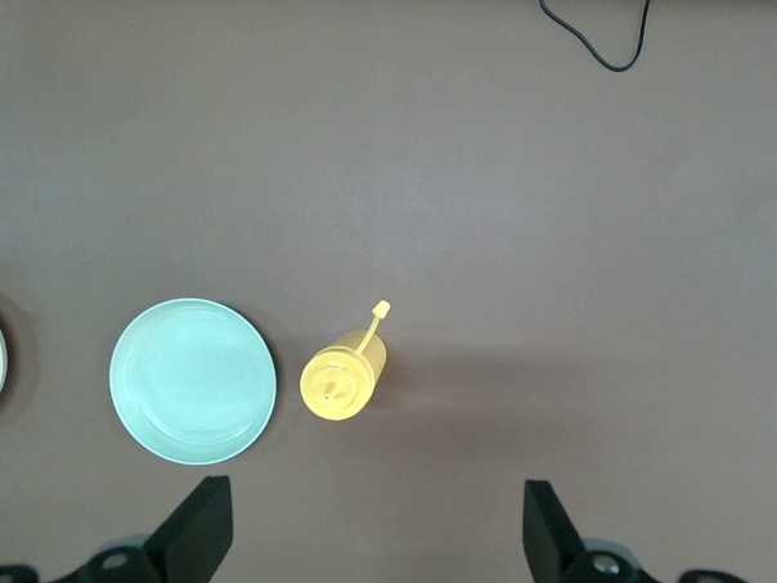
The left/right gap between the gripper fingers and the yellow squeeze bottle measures 0.051 m left.
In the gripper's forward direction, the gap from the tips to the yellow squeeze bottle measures 0.260 m.
